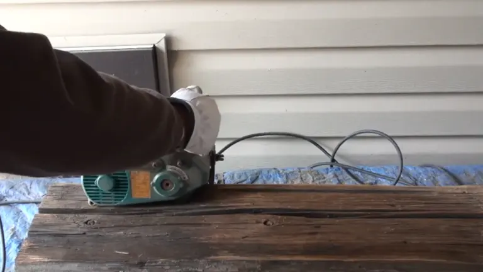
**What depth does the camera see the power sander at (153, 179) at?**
1.73 metres.

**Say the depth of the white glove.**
1.58 metres.

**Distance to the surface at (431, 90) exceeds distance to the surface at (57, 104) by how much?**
1.01 metres.

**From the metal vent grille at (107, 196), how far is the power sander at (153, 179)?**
0.13 metres.

